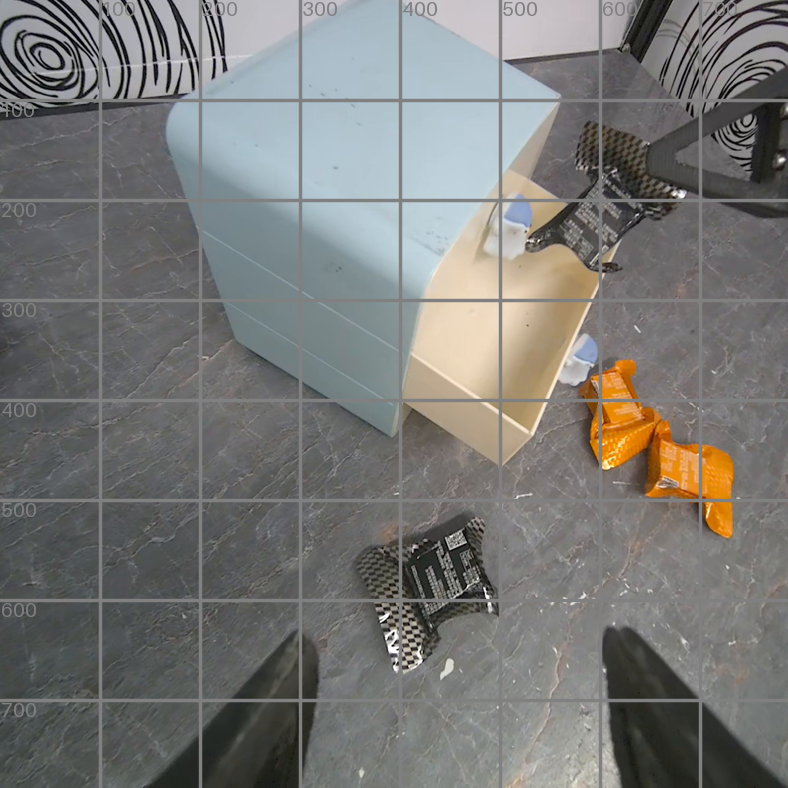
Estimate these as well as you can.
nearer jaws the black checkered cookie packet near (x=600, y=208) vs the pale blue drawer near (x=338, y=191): pale blue drawer
